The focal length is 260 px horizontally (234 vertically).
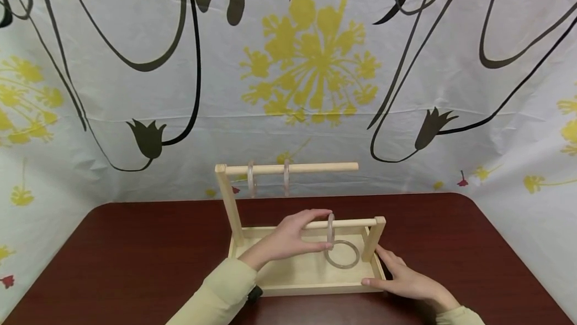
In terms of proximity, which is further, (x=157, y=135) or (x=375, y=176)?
(x=375, y=176)

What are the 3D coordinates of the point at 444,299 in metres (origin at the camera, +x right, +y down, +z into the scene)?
(0.243, 0.236, 0.399)

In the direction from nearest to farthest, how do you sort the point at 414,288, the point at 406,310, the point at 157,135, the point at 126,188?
1. the point at 414,288
2. the point at 406,310
3. the point at 157,135
4. the point at 126,188

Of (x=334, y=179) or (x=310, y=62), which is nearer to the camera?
(x=310, y=62)

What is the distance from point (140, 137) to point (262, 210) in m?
0.336

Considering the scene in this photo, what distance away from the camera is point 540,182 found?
51.2cm

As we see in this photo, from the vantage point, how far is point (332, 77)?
0.471 meters

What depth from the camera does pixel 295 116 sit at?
528 mm

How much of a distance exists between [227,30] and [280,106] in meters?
0.163

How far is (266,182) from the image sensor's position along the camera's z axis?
0.683 meters

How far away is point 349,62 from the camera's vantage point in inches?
17.92

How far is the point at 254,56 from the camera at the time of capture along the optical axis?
1.472ft

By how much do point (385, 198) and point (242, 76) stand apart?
0.499m

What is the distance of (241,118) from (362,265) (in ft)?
1.368

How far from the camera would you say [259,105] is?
1.664 ft

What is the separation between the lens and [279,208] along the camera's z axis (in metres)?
0.699

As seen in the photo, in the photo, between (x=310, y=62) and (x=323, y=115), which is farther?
(x=323, y=115)

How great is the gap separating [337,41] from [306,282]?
0.484 m

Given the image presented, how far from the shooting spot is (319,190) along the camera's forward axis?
0.687 metres

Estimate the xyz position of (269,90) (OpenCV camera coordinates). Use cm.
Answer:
(-3.5, -14.6, 48.8)

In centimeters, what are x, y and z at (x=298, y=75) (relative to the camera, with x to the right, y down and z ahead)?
(1.8, -17.1, 46.9)

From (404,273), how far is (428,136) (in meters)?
0.328

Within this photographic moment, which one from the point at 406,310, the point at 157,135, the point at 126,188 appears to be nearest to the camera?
the point at 406,310
